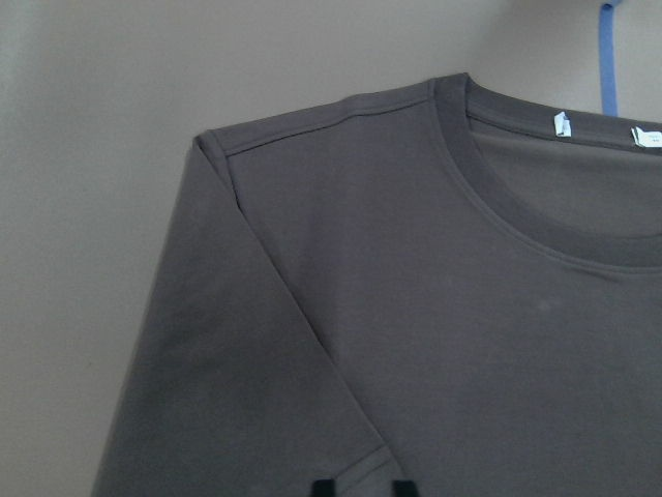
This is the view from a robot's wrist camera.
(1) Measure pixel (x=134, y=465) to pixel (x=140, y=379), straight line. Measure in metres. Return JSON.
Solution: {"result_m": 0.037}
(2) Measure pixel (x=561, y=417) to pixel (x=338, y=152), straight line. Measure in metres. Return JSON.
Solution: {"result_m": 0.179}
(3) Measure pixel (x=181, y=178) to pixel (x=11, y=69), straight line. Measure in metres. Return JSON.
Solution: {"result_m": 0.121}
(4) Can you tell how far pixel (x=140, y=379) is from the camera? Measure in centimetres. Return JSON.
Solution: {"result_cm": 22.6}
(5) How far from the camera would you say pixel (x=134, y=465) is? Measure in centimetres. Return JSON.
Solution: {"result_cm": 21.3}
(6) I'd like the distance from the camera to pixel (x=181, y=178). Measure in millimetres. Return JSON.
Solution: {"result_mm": 261}
